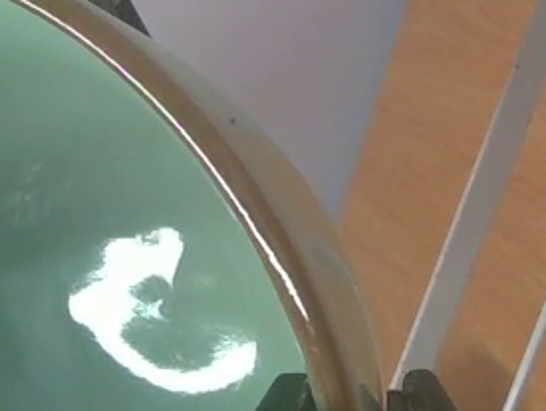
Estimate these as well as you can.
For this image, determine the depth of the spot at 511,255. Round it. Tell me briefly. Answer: About 40 cm from the camera.
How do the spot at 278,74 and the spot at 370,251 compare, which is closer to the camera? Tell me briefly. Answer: The closer one is the spot at 370,251.
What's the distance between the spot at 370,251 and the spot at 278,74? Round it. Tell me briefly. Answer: My estimate is 19 cm.
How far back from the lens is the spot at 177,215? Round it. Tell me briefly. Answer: About 13 cm.
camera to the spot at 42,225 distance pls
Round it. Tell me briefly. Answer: Roughly 14 cm.
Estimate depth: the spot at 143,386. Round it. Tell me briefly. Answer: Maybe 14 cm.
